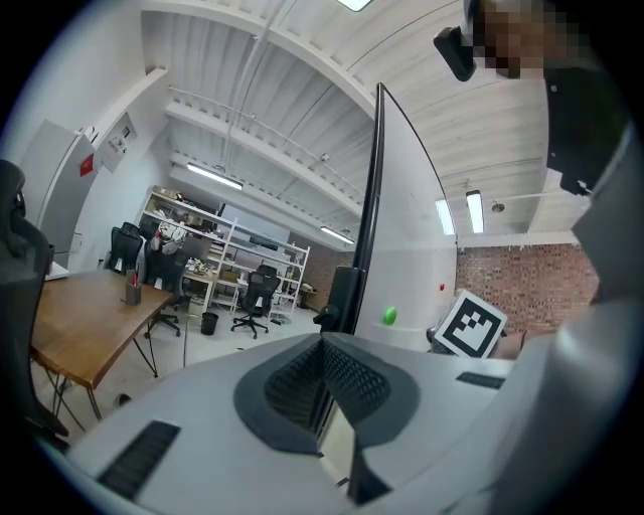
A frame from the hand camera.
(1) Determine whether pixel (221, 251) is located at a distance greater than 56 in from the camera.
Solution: Yes
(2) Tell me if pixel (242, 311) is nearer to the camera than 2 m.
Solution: No
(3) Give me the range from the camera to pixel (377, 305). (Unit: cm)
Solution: I'd estimate 25.0 cm.
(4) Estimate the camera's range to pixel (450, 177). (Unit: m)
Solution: That's 2.020 m.
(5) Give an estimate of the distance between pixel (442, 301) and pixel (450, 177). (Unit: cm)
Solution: Somewhere around 264.0 cm.
